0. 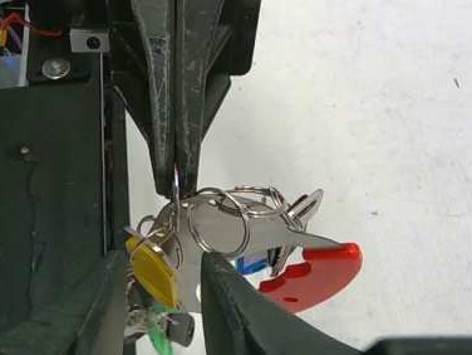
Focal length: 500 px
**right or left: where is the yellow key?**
Left

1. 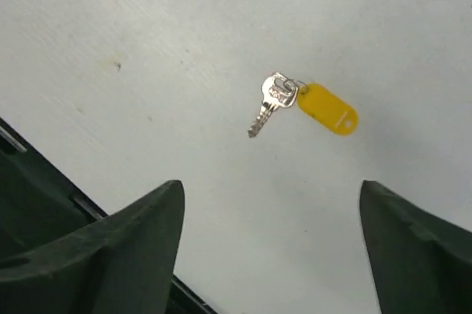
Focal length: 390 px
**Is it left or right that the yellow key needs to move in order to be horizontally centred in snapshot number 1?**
Left

